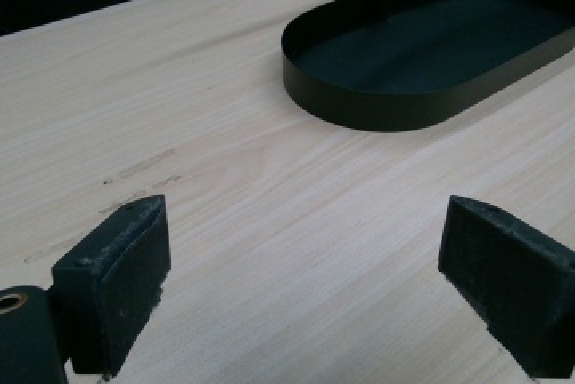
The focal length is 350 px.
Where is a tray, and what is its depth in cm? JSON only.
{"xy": [393, 63], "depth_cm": 29.9}
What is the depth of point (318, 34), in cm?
32.6
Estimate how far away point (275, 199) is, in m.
0.215
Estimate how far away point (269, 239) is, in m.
0.197
